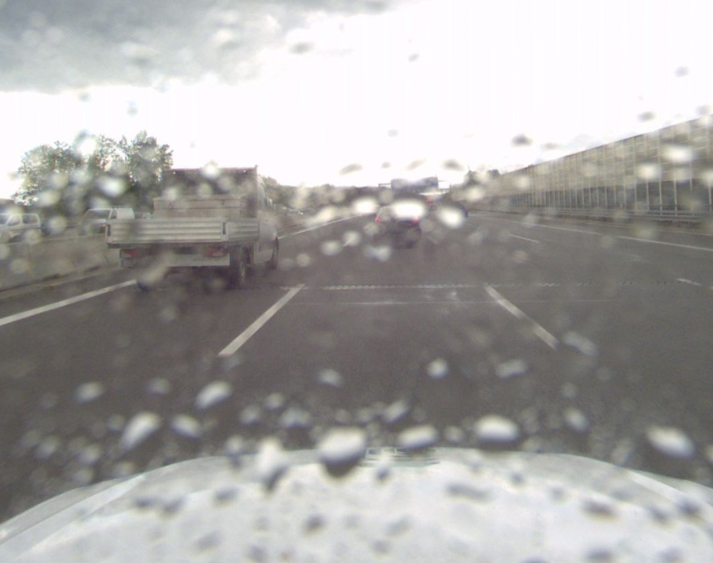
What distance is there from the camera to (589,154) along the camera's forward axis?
50.9 metres

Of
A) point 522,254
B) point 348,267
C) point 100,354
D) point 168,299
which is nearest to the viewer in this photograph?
point 100,354

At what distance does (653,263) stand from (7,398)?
44.4 ft

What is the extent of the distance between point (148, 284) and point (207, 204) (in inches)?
68.5

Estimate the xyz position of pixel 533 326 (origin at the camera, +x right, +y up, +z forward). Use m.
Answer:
(2.14, -0.51, 7.98)

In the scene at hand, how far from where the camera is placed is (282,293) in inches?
456

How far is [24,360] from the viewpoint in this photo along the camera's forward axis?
7011 mm

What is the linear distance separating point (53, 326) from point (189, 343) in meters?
2.56

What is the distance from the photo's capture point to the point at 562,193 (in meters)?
61.1

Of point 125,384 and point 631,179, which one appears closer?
point 125,384

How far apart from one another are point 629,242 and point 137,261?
17.3 m

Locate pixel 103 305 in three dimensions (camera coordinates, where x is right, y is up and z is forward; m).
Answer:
(-3.72, -0.30, 9.93)

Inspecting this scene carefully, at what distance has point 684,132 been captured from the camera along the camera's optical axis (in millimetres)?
34164

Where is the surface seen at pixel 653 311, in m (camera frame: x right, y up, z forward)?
(3.93, -0.37, 8.70)

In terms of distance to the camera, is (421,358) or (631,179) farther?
(631,179)

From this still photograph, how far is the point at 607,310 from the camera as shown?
9.00 m

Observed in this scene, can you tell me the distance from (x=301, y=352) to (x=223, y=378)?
1.08 m

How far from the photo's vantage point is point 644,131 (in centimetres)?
3974

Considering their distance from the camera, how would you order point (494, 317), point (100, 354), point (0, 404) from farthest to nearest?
point (494, 317), point (100, 354), point (0, 404)

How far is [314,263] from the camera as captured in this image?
1730cm

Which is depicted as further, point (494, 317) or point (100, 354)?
point (494, 317)

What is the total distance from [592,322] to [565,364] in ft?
7.01

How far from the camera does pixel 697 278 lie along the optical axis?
1214cm
